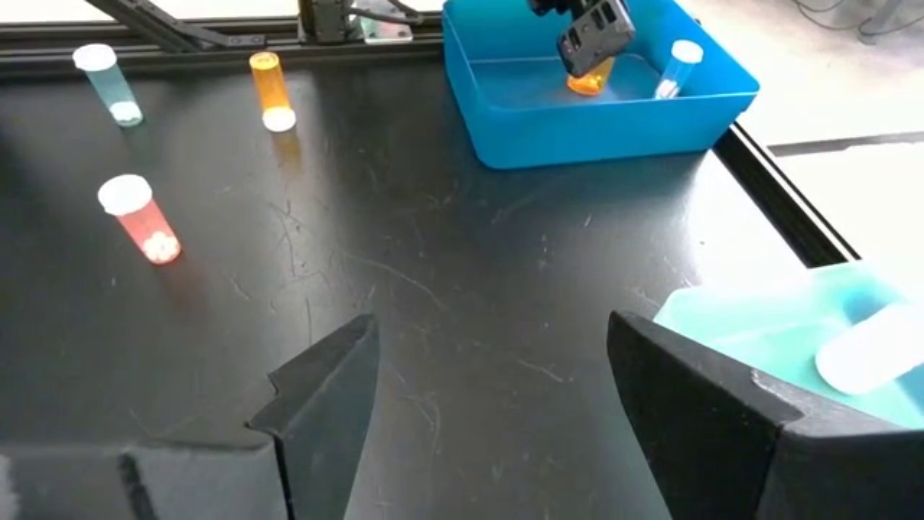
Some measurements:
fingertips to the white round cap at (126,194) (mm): 280
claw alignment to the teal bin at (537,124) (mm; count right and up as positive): [+52, +24]
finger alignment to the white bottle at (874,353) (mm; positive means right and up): [+237, -94]
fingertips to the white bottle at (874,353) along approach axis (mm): 143
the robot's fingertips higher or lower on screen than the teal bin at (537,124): lower
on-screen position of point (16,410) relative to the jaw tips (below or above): below
